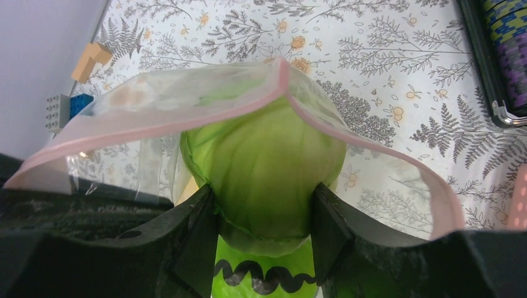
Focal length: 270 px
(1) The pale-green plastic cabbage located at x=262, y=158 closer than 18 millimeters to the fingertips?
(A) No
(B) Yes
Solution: (A) No
